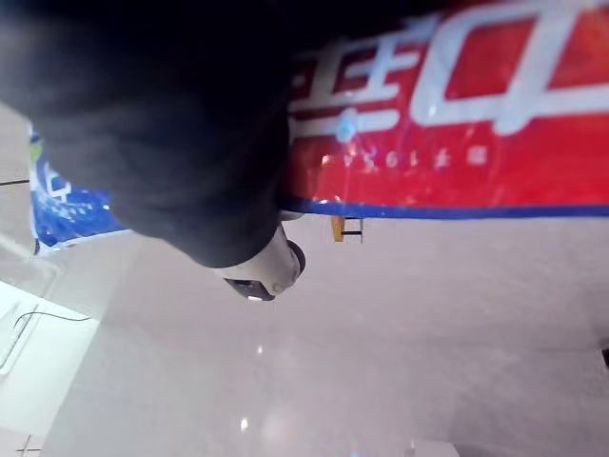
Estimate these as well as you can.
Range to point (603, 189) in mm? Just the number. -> 48
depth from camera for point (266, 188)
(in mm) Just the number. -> 73
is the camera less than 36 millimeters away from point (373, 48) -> no
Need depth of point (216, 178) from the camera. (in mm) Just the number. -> 62
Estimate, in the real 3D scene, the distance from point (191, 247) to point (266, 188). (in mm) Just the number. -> 27
